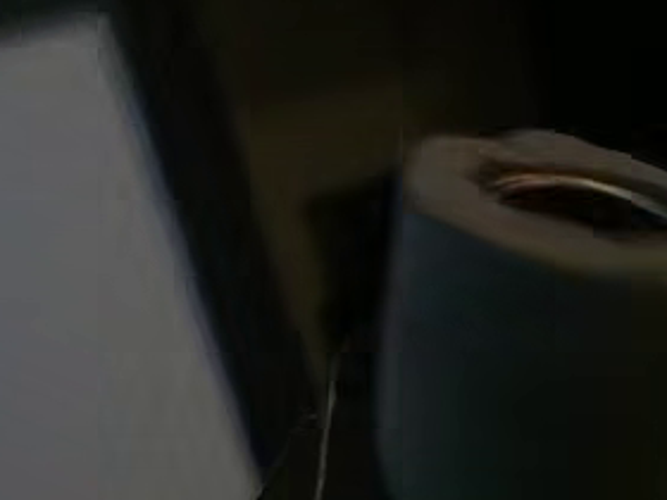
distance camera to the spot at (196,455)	494 mm
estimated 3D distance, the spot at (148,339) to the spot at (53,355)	44 mm
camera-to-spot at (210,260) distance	486 mm
